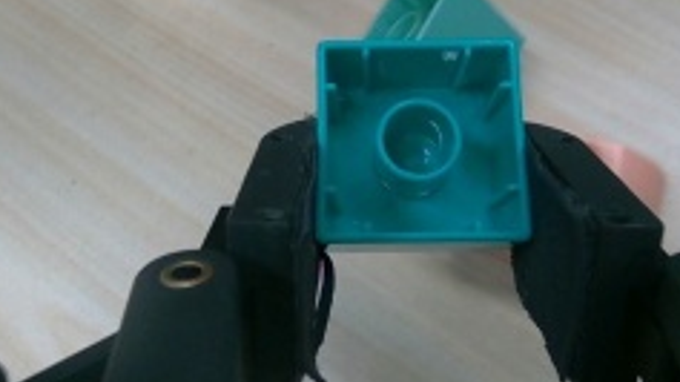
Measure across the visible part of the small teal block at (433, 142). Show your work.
Real span: about 3.0 cm
Edge pixels: (319, 142), (523, 142)
Span in the image = 523 - 319 = 204 px
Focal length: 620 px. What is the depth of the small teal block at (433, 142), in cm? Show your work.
Depth = focal length * real span / span in the image = 620 * 3.0 / 204 = 9.1 cm
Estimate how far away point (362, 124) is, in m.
0.098
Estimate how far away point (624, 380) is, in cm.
7.6
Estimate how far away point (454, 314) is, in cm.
15.8
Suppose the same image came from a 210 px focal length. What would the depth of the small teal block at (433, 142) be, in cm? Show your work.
Depth = focal length * real span / span in the image = 210 * 3.0 / 204 = 3.1 cm
